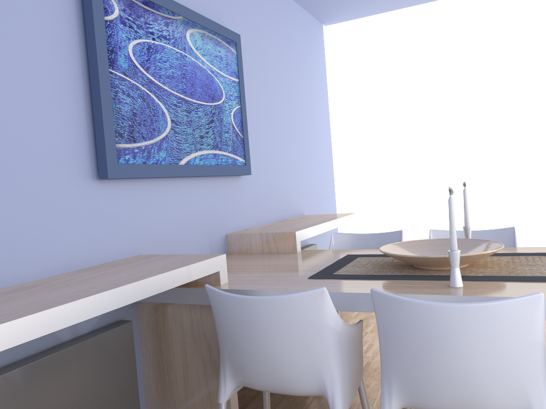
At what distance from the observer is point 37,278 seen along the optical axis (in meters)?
1.70

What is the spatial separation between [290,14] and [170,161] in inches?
90.2

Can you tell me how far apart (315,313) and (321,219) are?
6.73 ft

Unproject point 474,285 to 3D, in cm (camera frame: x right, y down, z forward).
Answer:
(69, 28, 161)

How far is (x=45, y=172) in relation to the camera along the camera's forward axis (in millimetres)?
1756

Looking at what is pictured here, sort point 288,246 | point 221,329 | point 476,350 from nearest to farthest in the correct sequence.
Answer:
point 476,350 → point 221,329 → point 288,246

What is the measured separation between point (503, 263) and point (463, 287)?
1.48ft

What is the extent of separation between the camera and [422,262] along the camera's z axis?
6.06ft

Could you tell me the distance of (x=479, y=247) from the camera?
2043 mm

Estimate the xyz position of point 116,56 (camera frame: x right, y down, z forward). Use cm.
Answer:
(-67, -63, 203)

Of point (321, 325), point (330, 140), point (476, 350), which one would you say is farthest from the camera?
point (330, 140)

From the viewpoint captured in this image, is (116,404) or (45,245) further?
(116,404)

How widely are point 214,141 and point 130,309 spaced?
105 cm

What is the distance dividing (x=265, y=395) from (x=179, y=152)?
48.2 inches

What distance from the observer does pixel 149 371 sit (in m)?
2.15

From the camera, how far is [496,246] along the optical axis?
195cm

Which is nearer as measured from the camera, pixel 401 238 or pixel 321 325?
pixel 321 325

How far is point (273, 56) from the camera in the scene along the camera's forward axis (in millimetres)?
3648

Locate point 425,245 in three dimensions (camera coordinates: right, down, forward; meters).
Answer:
(0.71, 0.19, 2.20)

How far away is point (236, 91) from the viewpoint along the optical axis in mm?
2955

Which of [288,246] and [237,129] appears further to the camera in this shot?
[237,129]

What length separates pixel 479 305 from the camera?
1.20 meters

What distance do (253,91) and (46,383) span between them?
2.29m
